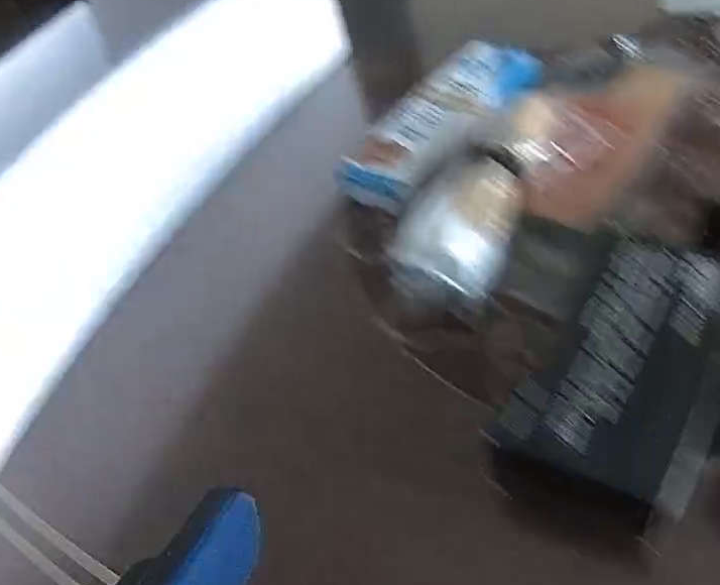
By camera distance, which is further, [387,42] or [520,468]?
[387,42]

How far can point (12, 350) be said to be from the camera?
0.976ft

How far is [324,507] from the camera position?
8.46 inches

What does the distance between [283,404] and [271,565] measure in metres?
0.069

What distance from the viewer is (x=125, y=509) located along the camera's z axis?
0.240 m

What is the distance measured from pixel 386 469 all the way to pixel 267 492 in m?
0.047

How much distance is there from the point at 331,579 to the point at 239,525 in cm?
10.5

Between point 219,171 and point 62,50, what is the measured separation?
30.2cm

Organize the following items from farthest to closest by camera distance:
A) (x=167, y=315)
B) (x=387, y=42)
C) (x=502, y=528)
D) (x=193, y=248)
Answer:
(x=387, y=42), (x=193, y=248), (x=167, y=315), (x=502, y=528)

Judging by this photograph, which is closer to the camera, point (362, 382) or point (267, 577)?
point (267, 577)

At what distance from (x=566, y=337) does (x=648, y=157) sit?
151 millimetres

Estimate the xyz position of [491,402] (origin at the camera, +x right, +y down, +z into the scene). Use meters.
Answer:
(0.048, 0.041, 0.224)

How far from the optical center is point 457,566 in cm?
18.5

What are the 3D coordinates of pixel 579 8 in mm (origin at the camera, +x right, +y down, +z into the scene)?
(168, -234, 446)

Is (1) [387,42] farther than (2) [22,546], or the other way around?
(1) [387,42]

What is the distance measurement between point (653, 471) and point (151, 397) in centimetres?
22.0

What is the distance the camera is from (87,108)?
0.324m

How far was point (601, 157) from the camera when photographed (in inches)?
11.42

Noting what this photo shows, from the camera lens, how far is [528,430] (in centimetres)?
17.4

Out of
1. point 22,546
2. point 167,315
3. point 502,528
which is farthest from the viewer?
point 167,315

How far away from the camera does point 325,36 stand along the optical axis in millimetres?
447

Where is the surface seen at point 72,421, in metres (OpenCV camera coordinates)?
(-0.148, 0.061, 0.287)

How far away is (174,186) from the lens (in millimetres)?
369
